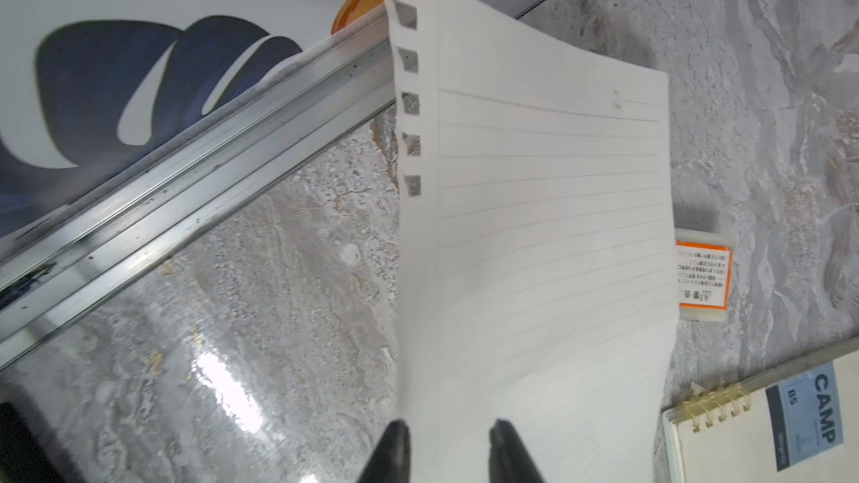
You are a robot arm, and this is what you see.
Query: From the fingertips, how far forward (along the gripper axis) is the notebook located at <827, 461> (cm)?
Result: 9.9
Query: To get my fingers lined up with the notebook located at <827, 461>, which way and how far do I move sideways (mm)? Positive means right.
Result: 261
